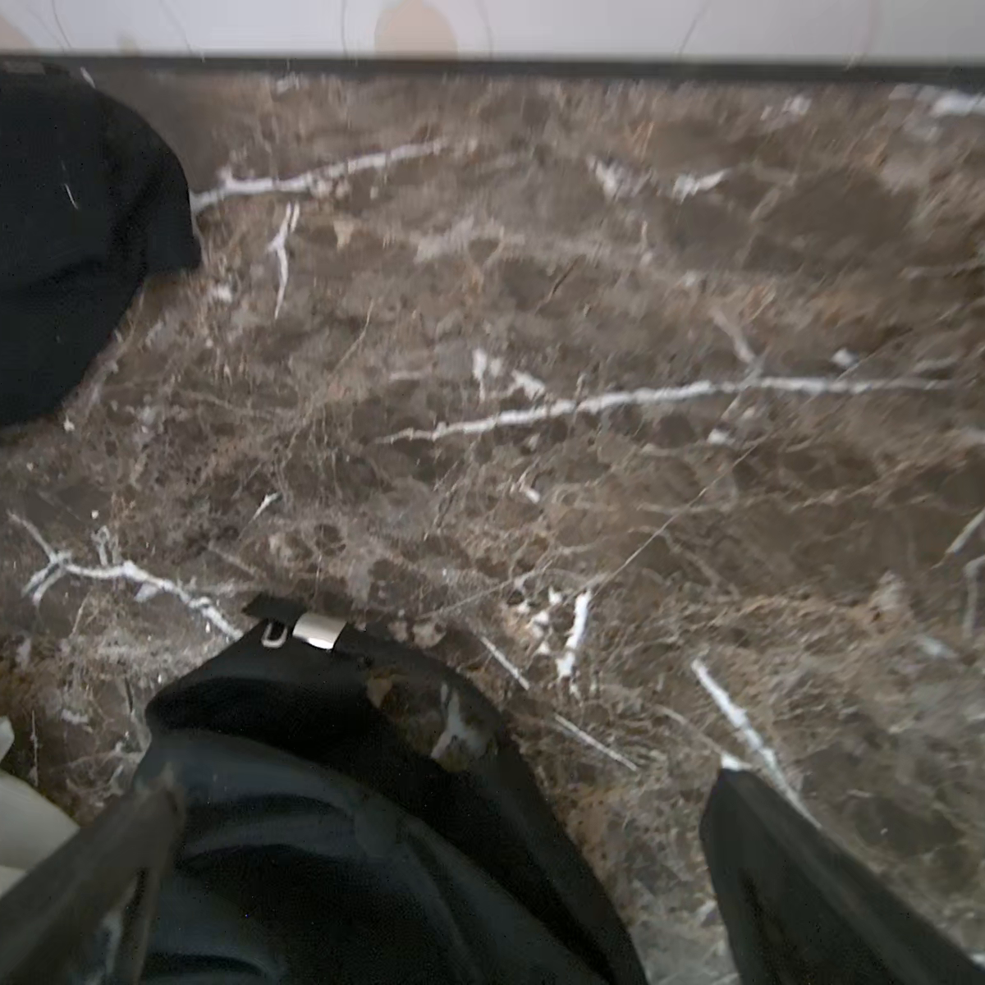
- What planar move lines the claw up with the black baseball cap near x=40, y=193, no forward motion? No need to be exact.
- Translate 22 cm to the left and 9 cm up.
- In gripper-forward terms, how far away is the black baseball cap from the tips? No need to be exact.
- Approximately 27 cm.
